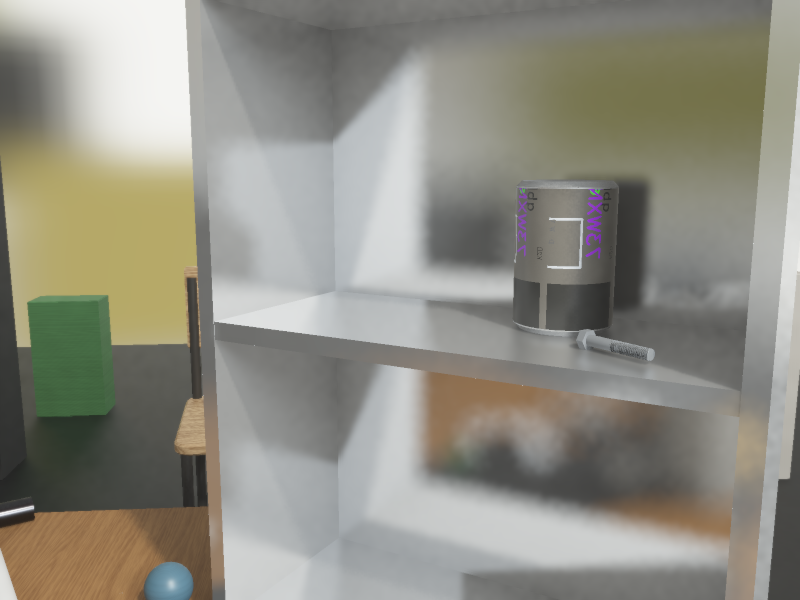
(1) What is the length of the can at its widest or tallest, whichever is longer?
A) 17.0 centimeters B) 7.0 centimeters C) 4.5 centimeters D) 10.9 centimeters
Solution: D
(2) How wide does the can measure?
A) 4.6 centimeters B) 7.2 centimeters C) 11.2 centimeters
Solution: B
